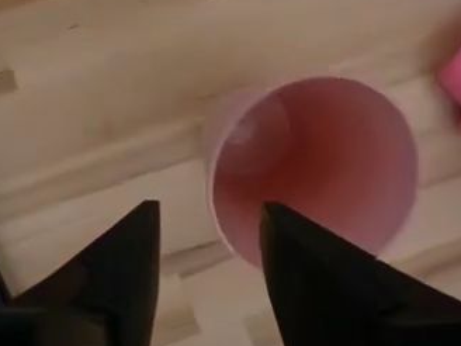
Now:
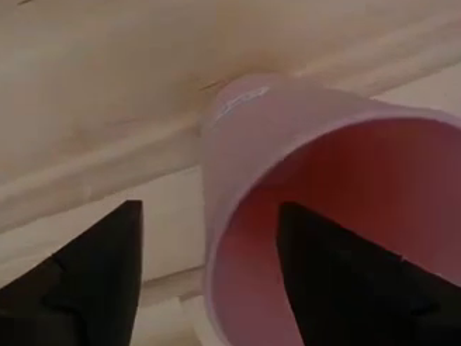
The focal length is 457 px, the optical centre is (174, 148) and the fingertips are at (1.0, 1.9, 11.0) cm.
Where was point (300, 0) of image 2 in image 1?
[275, 34]
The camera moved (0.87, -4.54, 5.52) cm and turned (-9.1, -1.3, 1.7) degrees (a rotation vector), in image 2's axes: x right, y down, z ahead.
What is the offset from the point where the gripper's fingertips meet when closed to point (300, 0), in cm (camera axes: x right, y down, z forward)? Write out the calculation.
Match in image 1: (275, 34)
Lens distortion: small
With the camera's turn undone = (275, 34) rotated by (9.1, 1.3, -1.7) degrees = (287, -51)
Shift in y = -51 − 0 = -51 px
Pixels from centre = -51 − 148 = -199 px
Depth = (focal length × move down − pixels from centre × move ahead) ÷ shift = (457 × (-4.54) − (-199) × 5.52) ÷ (-51) = (-2074.78 − (-1098.48)) ÷ (-51) = -976.3 ÷ (-51) = 19.1 cm
Right of the camera = (x − centre x) × depth ÷ focal length = (300 − 174) × 19.1 ÷ 457 = 5.3 cm
Down from the camera = (y − centre y) × depth ÷ focal length = (0 − 148) × 19.1 ÷ 457 = -6.2 cm
Offset = (right, down, depth) − fingertips = (5.3, -6.2, 19.1) − (1.0, 1.9, 11.0) = (4.3, -8.1, 8.1) cm
Would the fingertips close on that exact spot? no
